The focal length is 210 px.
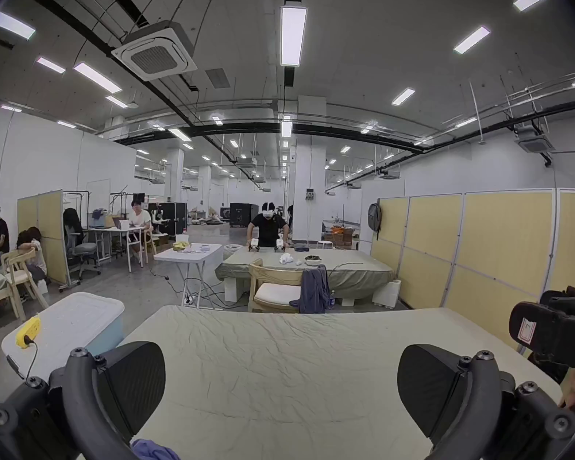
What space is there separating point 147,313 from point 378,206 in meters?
3.607

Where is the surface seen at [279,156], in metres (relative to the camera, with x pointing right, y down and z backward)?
(-0.316, -3.065, -8.286)

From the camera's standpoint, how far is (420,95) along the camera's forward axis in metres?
4.980

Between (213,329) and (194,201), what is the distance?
859.0 centimetres

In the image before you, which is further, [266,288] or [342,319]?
[266,288]

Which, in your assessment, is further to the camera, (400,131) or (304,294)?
(400,131)

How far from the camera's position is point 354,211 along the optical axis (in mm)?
8343

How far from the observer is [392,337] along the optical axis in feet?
2.940

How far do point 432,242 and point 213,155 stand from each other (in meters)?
8.724

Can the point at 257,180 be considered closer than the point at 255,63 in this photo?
No

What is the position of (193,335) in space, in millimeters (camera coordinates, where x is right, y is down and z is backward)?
(-453, 504, -842)

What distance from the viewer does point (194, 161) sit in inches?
327.05

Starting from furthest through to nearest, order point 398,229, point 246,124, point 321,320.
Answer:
point 246,124 → point 398,229 → point 321,320

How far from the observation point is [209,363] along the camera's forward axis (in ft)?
2.216

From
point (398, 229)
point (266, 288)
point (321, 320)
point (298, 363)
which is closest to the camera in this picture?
point (298, 363)

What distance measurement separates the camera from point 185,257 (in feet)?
4.860

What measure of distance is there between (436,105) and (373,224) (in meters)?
5.957

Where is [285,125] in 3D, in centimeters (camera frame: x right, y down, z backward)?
(-5.5, -288.3, -528.5)

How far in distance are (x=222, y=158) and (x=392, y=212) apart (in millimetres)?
7599

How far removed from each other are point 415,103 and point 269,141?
5.852 m

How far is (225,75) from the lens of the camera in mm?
5102

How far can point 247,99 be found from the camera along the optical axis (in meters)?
6.527

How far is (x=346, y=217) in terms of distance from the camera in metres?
8.351
